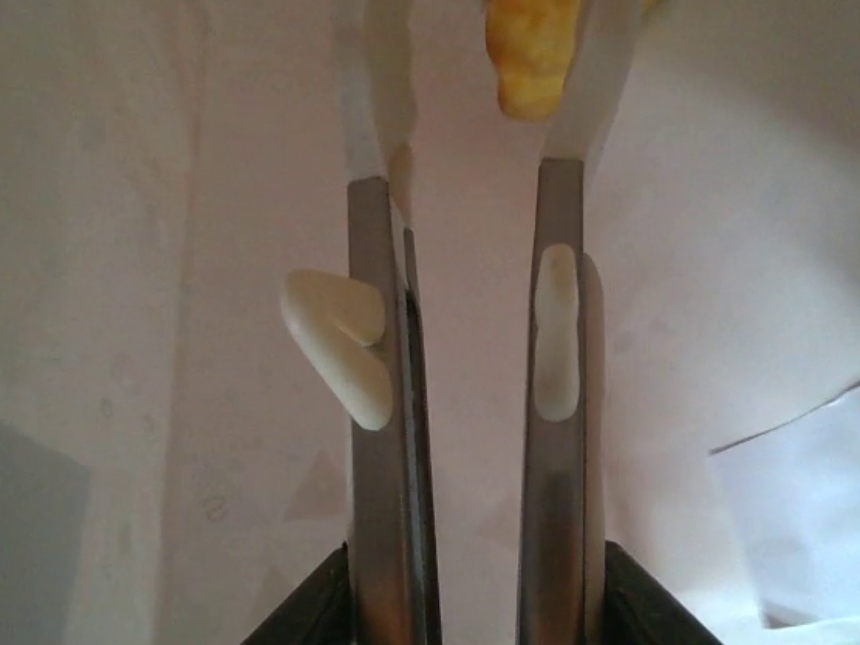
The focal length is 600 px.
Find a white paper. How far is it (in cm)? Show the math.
Position in the image: (840, 497)
Edges: (833, 401), (859, 615)
Size in pixels = √((859 − 833)² + (615 − 401)²) = 216 px
Real size ≈ 6.6 cm
Depth = focal length × real size ÷ size in pixels = 600 × 6.6 ÷ 216 = 18.3 cm
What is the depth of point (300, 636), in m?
0.064
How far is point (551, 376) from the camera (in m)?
0.081
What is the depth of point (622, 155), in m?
0.216
